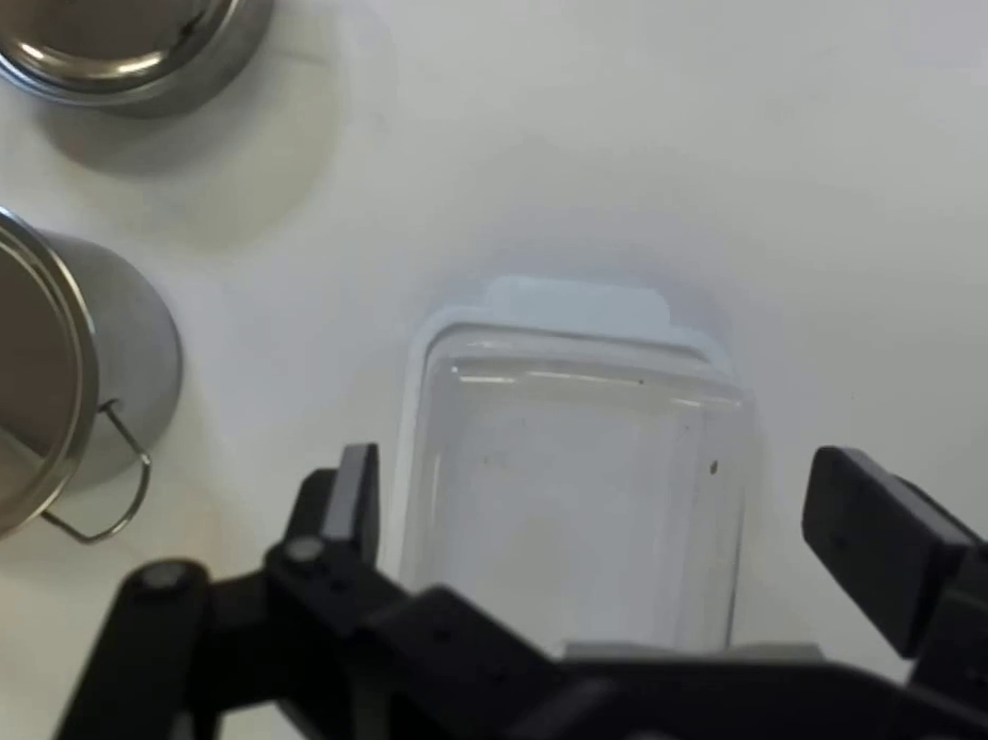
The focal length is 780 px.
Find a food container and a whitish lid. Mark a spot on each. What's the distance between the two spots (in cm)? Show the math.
Food container: at (548, 427), depth ≈ 27.5 cm
Whitish lid: at (575, 302), depth ≈ 27.3 cm
Offset in the image plane ≈ 4.5 cm
Depth offset = 27.5 - 27.3 = 0.2 cm
Total distance = √(offset in the image plane² + depth offset²) = √(4.5² + 0.2²) = 4.5 cm
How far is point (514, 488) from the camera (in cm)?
27.6
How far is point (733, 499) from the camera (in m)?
0.272
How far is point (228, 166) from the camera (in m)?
0.283
